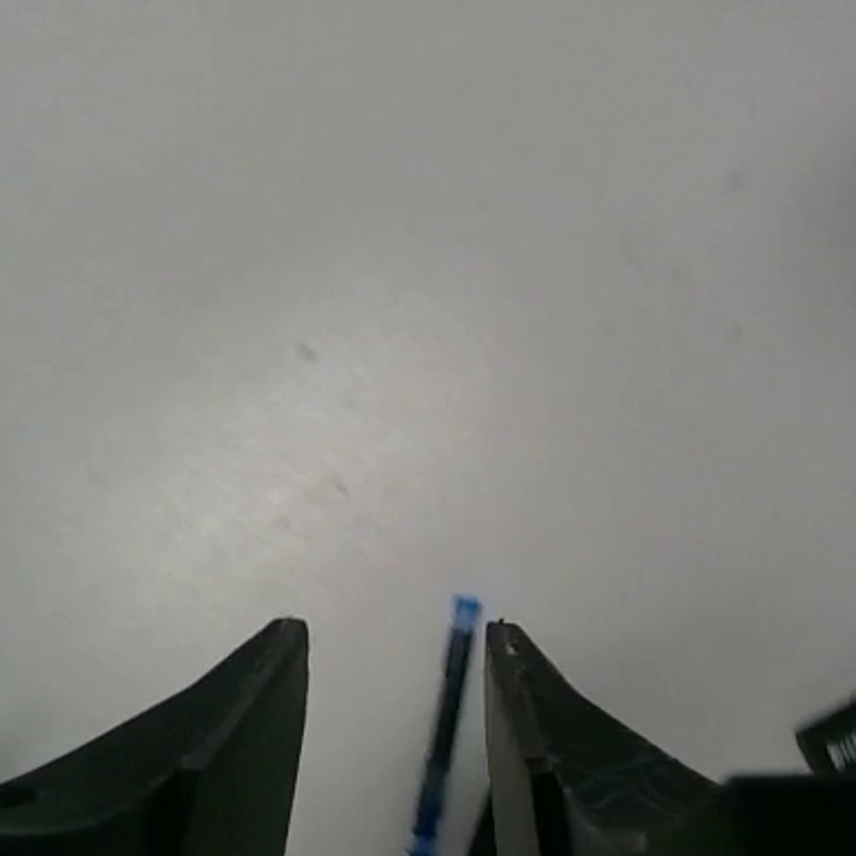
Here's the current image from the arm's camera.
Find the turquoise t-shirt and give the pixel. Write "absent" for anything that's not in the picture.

absent

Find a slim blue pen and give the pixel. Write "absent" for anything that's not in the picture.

<442, 750>

